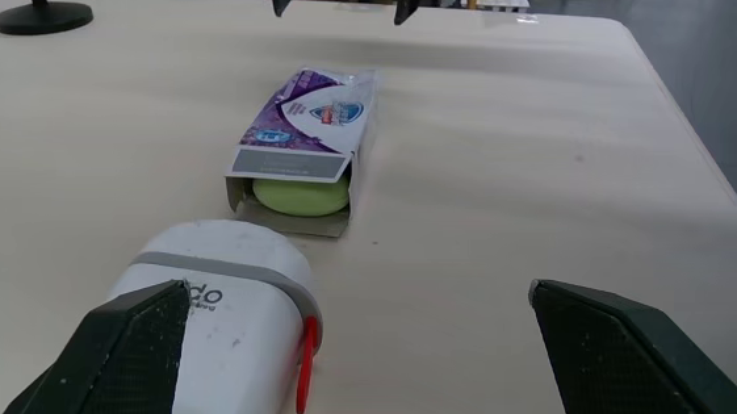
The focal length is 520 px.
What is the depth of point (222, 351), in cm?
15.4
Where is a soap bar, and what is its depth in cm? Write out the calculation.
Position in the image: (288, 197)
Endpoints: (258, 198), (347, 196)
Span in the image = √((347 - 258)² + (198 - 196)²) = 89 px
Real span ≈ 4.6 cm
Depth = focal length · real span / span in the image = 520 · 4.6 / 89 = 26.9 cm
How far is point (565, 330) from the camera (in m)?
0.090
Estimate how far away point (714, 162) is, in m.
0.322
